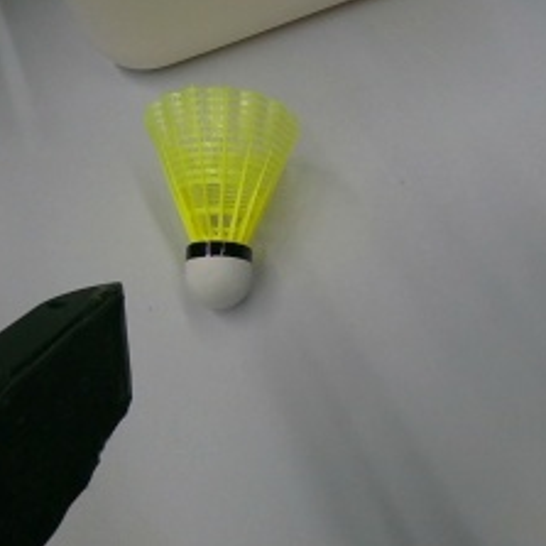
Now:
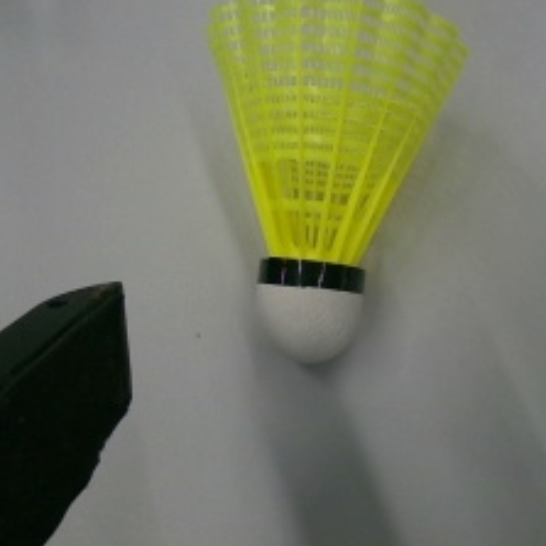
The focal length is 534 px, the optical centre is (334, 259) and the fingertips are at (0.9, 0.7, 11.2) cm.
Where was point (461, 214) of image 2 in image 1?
[314, 217]
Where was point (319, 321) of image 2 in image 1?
[224, 278]
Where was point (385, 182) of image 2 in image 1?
[256, 193]
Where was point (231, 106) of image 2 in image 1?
[161, 159]
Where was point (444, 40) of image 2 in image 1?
[279, 113]
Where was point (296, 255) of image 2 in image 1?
[206, 240]
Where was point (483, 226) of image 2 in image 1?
[328, 223]
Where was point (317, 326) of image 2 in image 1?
[223, 281]
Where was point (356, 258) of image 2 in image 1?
[244, 239]
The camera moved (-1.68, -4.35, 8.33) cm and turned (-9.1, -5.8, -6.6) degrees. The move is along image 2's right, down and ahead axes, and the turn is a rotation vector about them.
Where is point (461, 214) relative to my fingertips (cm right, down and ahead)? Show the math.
In image 1: (314, 217)
Lens distortion: small
Corrected for the turn = (314, 217) rotated by (9.1, 5.8, 6.6) degrees = (378, 131)
Parallax in x = 378 - 461 = -83 px
Pixels from centre = 378 - 334 = 44 px
Depth = (focal length * move right - pixels from centre * move ahead) / parallax = (534 * (-1.68) - 44 * 8.33) / (-83) = (-897.12 - 366.52) / (-83) = -1263.64 / (-83) = 15.2 cm
Right of the camera = (x - centre x) * depth / focal length = (461 - 334) * 15.2 / 534 = 3.6 cm
Down from the camera = (y - centre y) * depth / focal length = (214 - 259) * 15.2 / 534 = -1.3 cm
Offset = (right, down, depth) - fingertips = (3.6, -1.3, 15.2) - (0.9, 0.7, 11.2) = (2.7, -2.0, 4.0) cm
Between the fingers? no
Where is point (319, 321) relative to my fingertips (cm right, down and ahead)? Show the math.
In image 1: (224, 278)
Lens distortion: small
Corrected for the turn = (224, 278) rotated by (9.1, 5.8, 6.6) degrees = (282, 184)
Parallax in y = 184 - 321 = -137 px
Pixels from centre = 184 - 259 = -75 px
Depth = (focal length * move down - pixels from centre * move ahead) / parallax = (534 * (-4.35) - (-75) * 8.33) / (-137) = (-2322.9 - (-624.75)) / (-137) = -1698.15 / (-137) = 12.4 cm
Right of the camera = (x - centre x) * depth / focal length = (319 - 334) * 12.4 / 534 = -0.3 cm
Down from the camera = (y - centre y) * depth / focal length = (321 - 259) * 12.4 / 534 = 1.4 cm
Offset = (right, down, depth) - fingertips = (-0.3, 1.4, 12.4) - (0.9, 0.7, 11.2) = (-1.2, 0.7, 1.2) cm
Between the fingers? maybe
